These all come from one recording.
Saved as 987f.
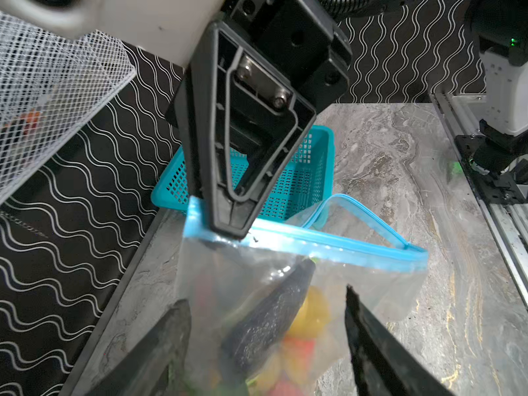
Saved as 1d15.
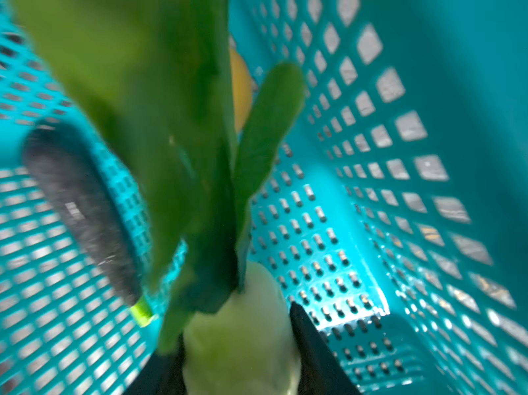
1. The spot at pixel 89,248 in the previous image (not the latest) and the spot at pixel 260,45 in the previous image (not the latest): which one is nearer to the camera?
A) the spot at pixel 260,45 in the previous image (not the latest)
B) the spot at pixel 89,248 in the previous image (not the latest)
A
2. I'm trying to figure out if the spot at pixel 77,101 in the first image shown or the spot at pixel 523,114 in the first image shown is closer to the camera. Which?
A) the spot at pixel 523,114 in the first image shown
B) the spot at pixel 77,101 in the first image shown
B
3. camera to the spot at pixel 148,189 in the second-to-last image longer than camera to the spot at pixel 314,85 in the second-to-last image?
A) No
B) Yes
B
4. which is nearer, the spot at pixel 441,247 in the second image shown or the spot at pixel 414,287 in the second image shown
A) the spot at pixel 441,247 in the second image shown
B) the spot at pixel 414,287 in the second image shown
A
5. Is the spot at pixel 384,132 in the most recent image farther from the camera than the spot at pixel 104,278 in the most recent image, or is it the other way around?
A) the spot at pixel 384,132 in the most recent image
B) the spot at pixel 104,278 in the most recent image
B
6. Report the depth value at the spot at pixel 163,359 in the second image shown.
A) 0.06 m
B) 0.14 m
A
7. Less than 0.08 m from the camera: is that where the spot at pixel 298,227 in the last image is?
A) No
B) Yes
A
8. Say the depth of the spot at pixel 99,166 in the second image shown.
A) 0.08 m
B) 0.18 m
B
